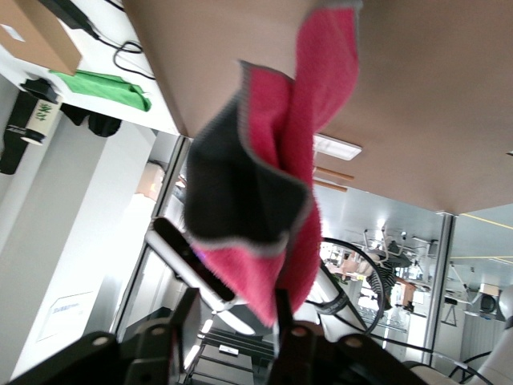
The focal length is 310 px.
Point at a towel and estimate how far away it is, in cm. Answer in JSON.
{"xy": [252, 212], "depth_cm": 18.6}
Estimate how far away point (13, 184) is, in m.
2.15
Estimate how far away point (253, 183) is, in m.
0.20
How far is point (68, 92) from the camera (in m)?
1.16
